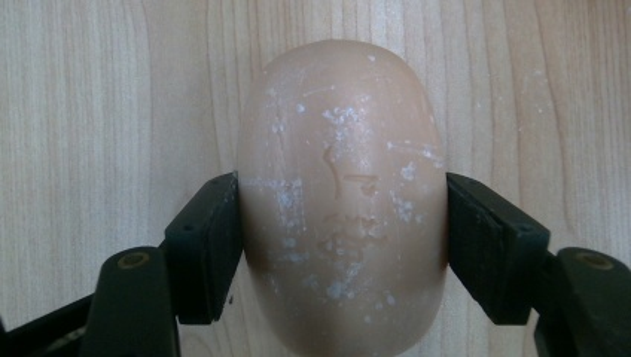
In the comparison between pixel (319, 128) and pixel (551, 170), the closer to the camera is pixel (319, 128).
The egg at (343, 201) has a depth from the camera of 0.071 m.
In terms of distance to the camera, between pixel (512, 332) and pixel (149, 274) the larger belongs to pixel (512, 332).
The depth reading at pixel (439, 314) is 0.108 m.
